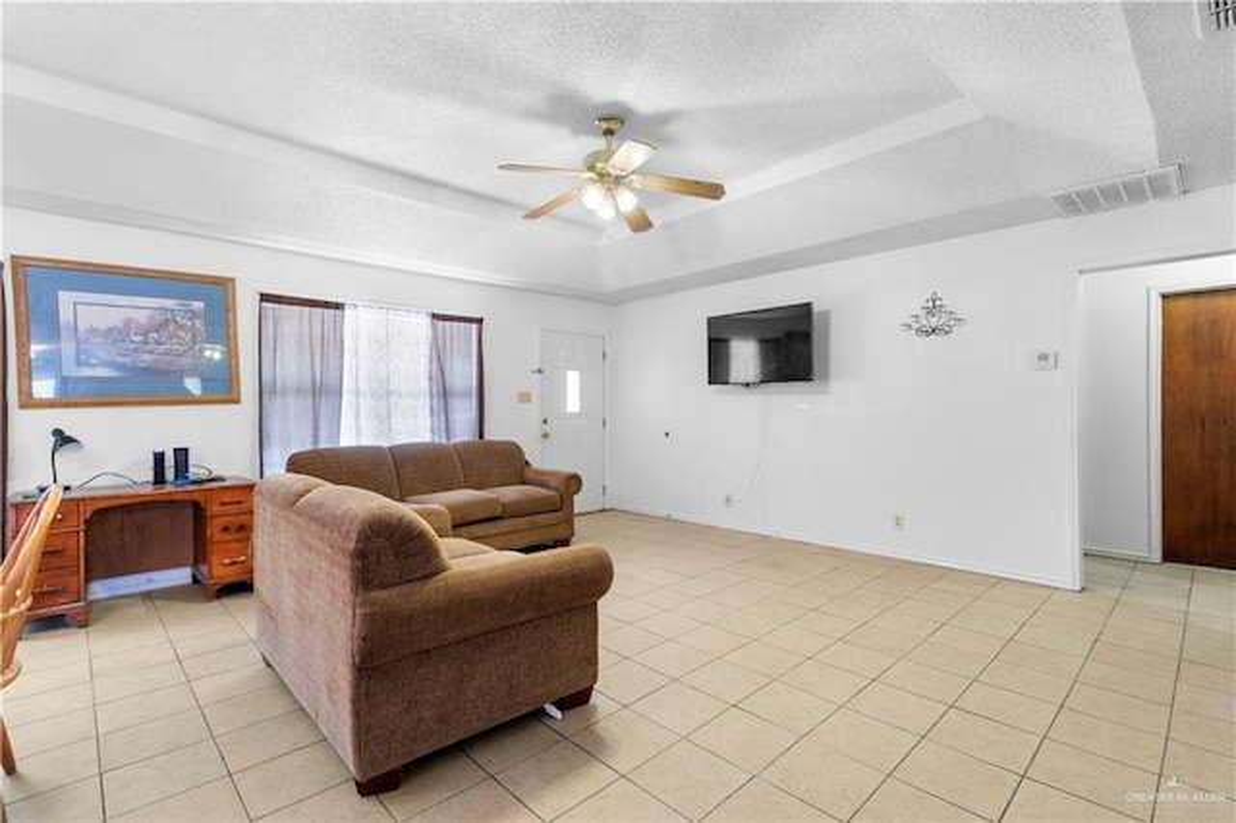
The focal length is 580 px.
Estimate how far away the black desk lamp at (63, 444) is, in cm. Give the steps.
Edges: (79, 439), (52, 482)
Real size ≈ 32.3 cm
Size in the image = sqrt((79 - 52)^2 + (482 - 439)^2) = 51 px
Depth = focal length * real size / size in the image = 580 * 32.3 / 51 = 367.3 cm
